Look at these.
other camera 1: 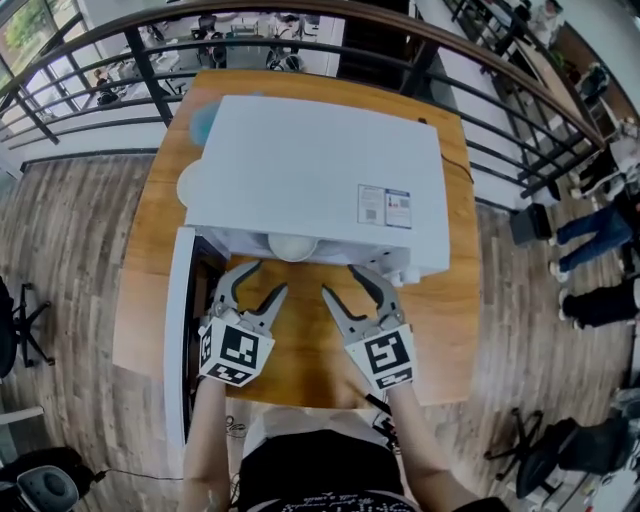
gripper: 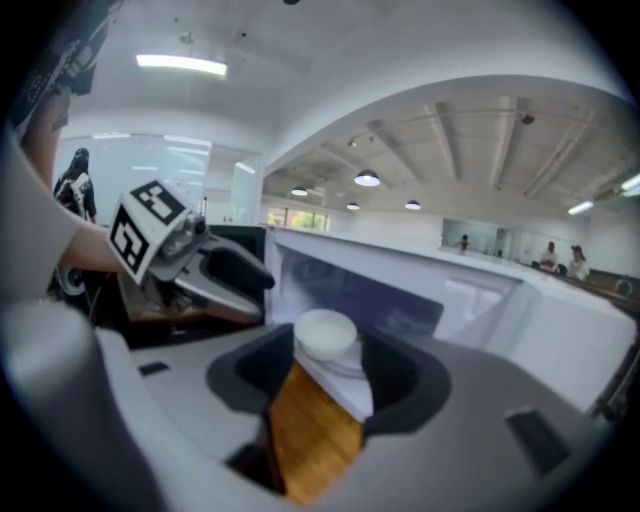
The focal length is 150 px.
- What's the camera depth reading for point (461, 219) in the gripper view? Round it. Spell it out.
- three hundred fifty-five centimetres
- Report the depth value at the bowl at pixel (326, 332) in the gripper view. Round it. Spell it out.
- twenty-two centimetres
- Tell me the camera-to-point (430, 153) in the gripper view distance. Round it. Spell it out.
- two hundred ninety-six centimetres
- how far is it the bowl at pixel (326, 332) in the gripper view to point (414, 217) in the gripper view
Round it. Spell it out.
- five hundred forty-nine centimetres
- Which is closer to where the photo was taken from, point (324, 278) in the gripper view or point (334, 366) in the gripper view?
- point (334, 366) in the gripper view
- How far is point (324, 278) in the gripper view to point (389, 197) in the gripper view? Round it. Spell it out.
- five hundred seventy centimetres
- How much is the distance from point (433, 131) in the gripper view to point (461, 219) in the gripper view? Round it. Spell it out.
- two hundred seventy-six centimetres
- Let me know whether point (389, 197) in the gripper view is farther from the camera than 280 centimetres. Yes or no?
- yes
